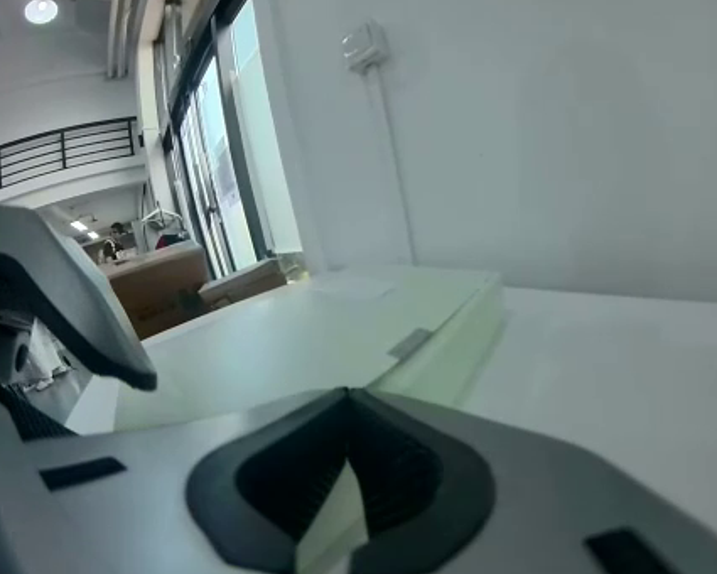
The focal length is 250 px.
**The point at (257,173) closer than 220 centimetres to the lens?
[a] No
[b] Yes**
[b] Yes

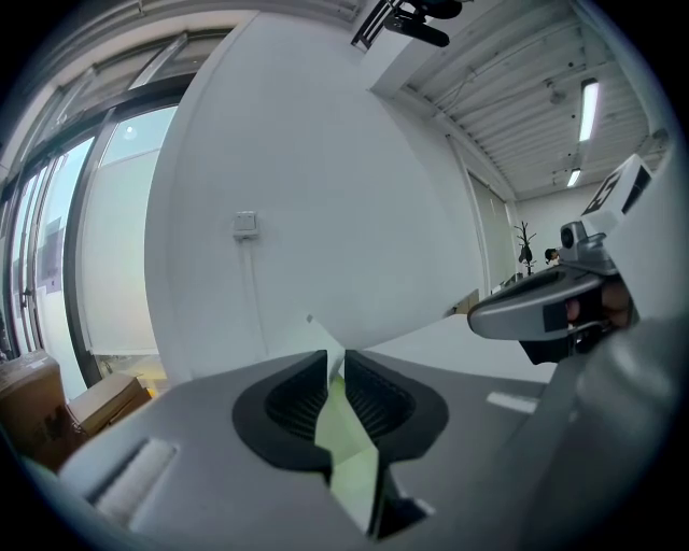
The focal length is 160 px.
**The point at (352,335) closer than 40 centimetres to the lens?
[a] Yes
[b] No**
[b] No

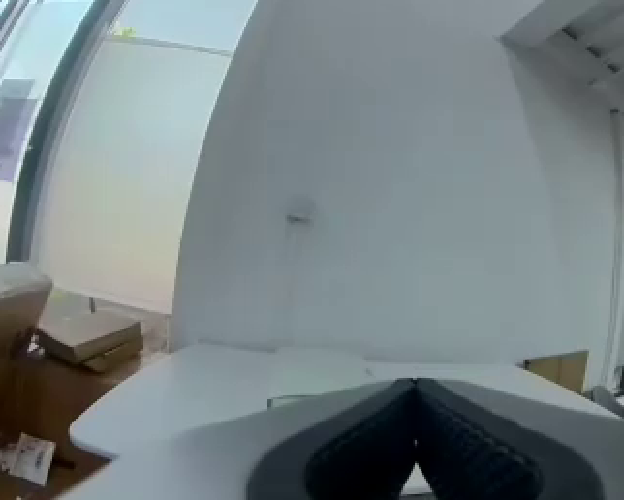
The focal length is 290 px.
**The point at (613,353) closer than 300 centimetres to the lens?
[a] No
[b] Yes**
[b] Yes

